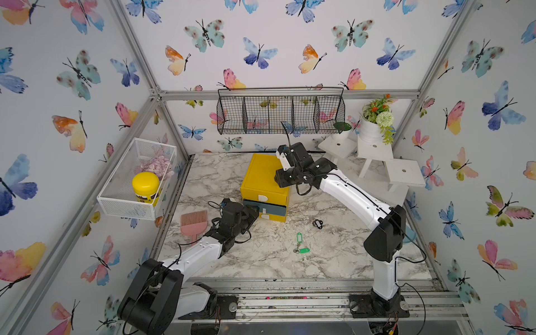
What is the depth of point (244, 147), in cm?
125.7
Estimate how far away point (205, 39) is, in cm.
81.0
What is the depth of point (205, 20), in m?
0.766
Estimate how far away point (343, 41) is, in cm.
82.2
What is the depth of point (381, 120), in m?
0.839
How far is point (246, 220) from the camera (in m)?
0.777
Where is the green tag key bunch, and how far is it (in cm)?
(299, 236), 92.8 cm
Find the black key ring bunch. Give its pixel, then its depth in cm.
(318, 223), 96.3 cm
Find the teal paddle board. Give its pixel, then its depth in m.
(411, 234), 0.932 m
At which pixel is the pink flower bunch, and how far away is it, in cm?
(159, 165), 70.1 cm
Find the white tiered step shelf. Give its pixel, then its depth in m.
(391, 179), 0.929 m
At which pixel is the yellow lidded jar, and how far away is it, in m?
(145, 184), 0.646 m
